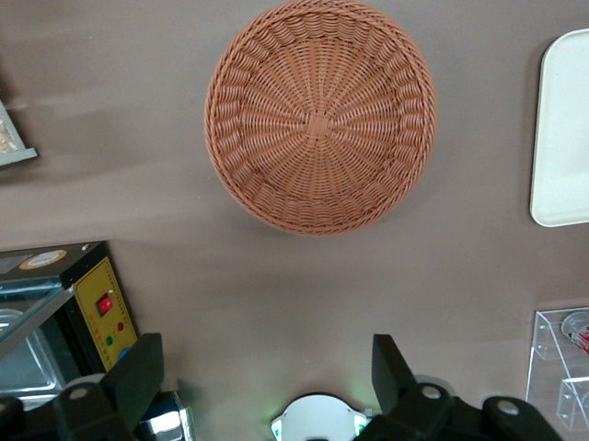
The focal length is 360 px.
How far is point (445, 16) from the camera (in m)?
0.448
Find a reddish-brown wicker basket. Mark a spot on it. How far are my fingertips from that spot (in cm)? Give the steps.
Where the fingertips would meet: at (270, 339), depth ≈ 16.3 cm
Reddish-brown wicker basket: at (319, 112), depth ≈ 48.4 cm
Forward = object depth − fingertip depth = 48.4 − 16.3 = 32.1 cm
Right of the fingertips ≈ 4.3 cm
Down from the fingertips ≈ -20.6 cm
Distance = √(forward² + right² + down²) = √(32.1² + 4.3² + (-20.6)²) = 38.4 cm
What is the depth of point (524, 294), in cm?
59.1
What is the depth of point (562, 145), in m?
0.499
